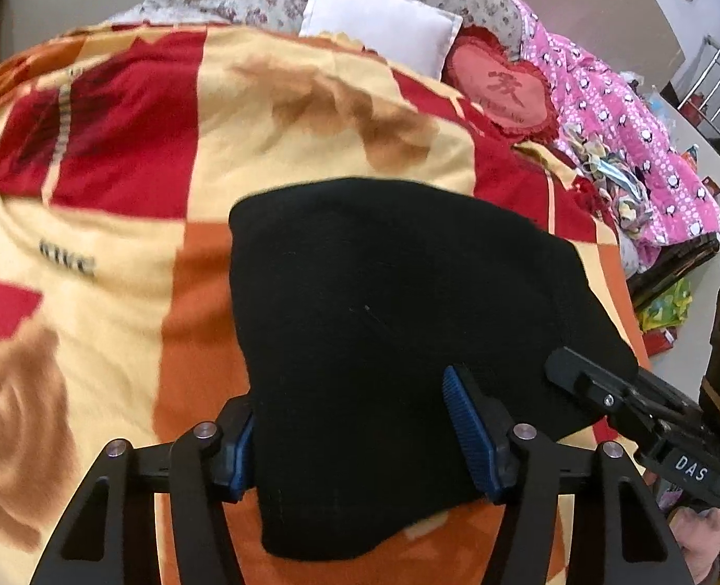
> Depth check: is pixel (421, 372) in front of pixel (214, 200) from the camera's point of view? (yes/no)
yes
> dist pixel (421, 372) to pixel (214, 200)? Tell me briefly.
In the real scene, pixel (421, 372) and pixel (214, 200) are separated by 17.9 cm, point to point.
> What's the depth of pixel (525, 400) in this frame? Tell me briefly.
Pixel (525, 400) sits 12.6 cm from the camera.
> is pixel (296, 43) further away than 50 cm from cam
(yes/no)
no
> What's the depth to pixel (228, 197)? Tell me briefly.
Relative to the camera, pixel (228, 197) sits at a depth of 20.7 cm.
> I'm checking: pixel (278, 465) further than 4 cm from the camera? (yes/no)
yes
